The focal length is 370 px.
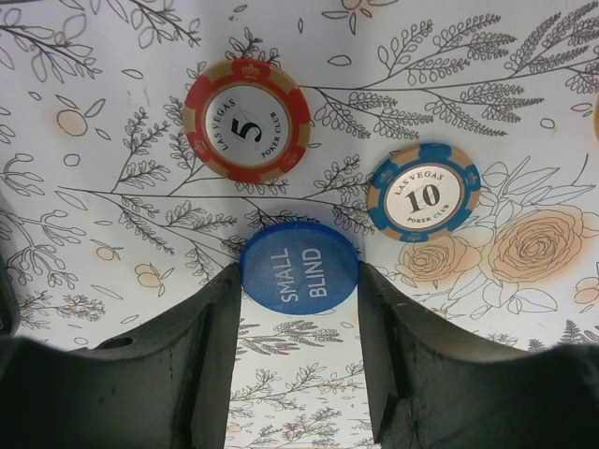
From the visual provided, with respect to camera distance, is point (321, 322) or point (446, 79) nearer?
point (446, 79)

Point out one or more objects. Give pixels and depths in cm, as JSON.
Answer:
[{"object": "blue SMALL BLIND button", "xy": [299, 267], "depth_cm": 14.5}]

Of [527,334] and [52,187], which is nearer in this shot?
[52,187]

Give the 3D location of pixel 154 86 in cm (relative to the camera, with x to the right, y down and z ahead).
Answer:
(-4.5, -4.2, 11.0)

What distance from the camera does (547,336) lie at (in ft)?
0.593

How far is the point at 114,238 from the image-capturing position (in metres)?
0.144

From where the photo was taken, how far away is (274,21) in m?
0.100

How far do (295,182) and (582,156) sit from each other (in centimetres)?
9.9

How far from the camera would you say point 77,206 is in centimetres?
13.5

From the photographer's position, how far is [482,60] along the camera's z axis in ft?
0.348

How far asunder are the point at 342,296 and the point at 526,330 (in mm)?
99

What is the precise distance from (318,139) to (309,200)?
0.023 meters

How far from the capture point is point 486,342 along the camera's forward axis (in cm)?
7.2

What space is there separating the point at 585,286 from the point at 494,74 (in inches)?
4.41

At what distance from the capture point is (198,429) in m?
0.081

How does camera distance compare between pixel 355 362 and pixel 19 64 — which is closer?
pixel 19 64

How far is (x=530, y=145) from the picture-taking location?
12.2cm

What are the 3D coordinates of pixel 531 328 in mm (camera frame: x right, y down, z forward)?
(110, 50, 177)
